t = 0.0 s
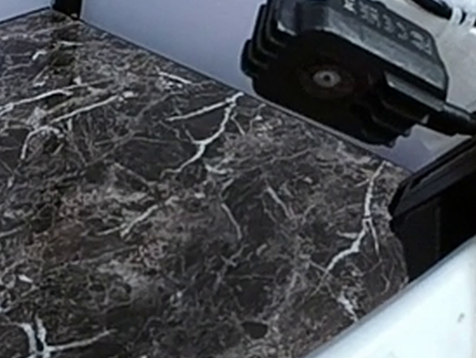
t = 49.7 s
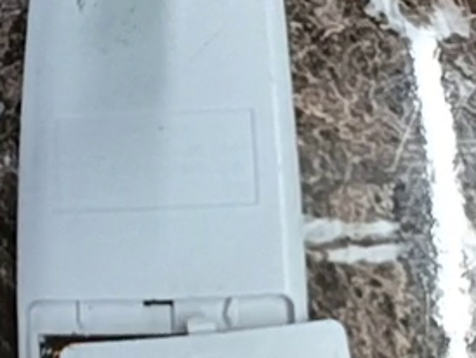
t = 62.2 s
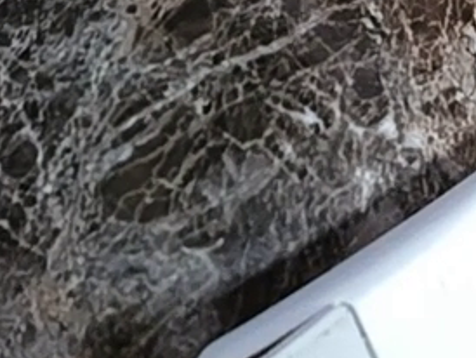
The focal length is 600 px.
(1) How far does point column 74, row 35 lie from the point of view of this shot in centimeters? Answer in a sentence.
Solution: Point column 74, row 35 appears at a camera distance of 11.8 centimetres.
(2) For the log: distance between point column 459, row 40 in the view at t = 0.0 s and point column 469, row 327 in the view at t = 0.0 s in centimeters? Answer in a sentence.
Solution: The actual distance between point column 459, row 40 in the view at t = 0.0 s and point column 469, row 327 in the view at t = 0.0 s is close to 8.3 centimetres.
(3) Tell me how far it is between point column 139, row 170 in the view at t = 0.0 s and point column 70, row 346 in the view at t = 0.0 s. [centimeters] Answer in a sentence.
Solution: The Euclidean distance from point column 139, row 170 in the view at t = 0.0 s to point column 70, row 346 in the view at t = 0.0 s measures 19.1 centimetres.
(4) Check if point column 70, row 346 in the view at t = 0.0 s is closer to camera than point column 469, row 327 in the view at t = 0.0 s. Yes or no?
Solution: No.
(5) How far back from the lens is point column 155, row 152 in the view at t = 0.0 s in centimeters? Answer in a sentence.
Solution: The camera's distance to point column 155, row 152 in the view at t = 0.0 s comes out to 52.4 centimetres.
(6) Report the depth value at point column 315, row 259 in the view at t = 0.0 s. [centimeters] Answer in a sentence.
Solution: The scene depth at point column 315, row 259 in the view at t = 0.0 s is 45.7 centimetres.
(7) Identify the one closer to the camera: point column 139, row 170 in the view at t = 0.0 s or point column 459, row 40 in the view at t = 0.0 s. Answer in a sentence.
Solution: Between point column 139, row 170 in the view at t = 0.0 s and point column 459, row 40 in the view at t = 0.0 s, the one more in the foreground is point column 459, row 40 in the view at t = 0.0 s.
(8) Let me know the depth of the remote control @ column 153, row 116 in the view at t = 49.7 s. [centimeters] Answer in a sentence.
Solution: The distance from the camera to the remote control @ column 153, row 116 in the view at t = 49.7 s is 10.9 centimetres.
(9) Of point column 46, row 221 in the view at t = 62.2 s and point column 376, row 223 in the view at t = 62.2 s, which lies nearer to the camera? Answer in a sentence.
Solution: Between point column 46, row 221 in the view at t = 62.2 s and point column 376, row 223 in the view at t = 62.2 s, the one that comes first in depth is point column 46, row 221 in the view at t = 62.2 s.
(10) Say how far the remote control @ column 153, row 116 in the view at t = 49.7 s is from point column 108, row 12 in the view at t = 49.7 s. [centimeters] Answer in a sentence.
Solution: The distance from the remote control @ column 153, row 116 in the view at t = 49.7 s to point column 108, row 12 in the view at t = 49.7 s is 2.4 centimetres.
